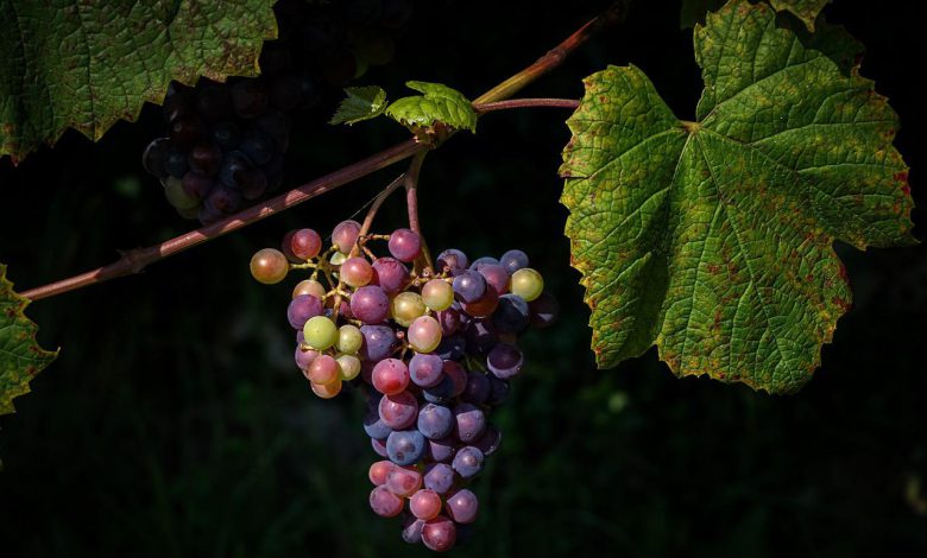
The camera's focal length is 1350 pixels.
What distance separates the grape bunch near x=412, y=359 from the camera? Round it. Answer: Looks like 58 cm.
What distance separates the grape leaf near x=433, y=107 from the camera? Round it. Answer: Looks like 54 cm.
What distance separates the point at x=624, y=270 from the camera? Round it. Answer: Looks like 57 cm.
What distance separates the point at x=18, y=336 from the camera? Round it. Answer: Looks like 56 cm.
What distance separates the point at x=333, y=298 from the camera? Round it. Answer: Looks like 59 cm.
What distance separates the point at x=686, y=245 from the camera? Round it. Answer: Looks like 58 cm.
